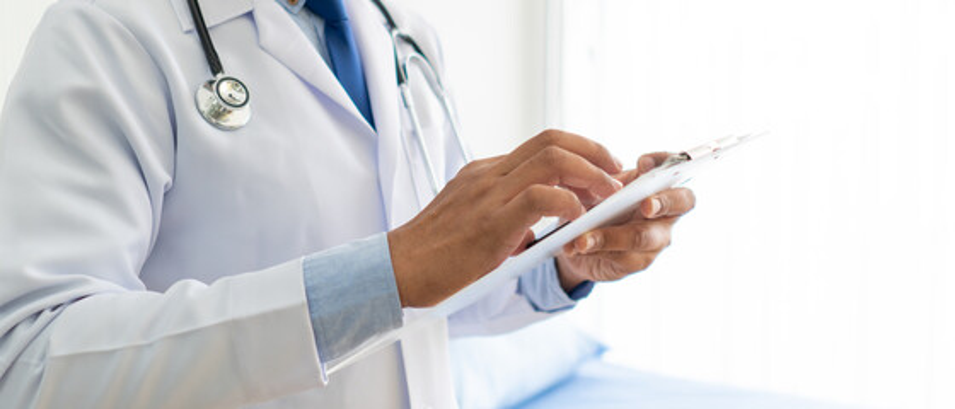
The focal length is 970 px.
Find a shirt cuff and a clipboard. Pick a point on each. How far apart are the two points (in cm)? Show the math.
Shirt cuff: pixel (352, 295), depth: about 57.3 cm
Clipboard: pixel (558, 239), depth: about 61.8 cm
Offset across the image: about 13.0 cm
Depth offset = 61.8 - 57.3 = 4.5 cm
Distance = sqrt(offset across the image^2 + depth offset^2) = sqrt(13.0^2 + 4.5^2) = 13.8 cm
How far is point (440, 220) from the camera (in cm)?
58.1
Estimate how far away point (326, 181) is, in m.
0.726
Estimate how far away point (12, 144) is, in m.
0.604
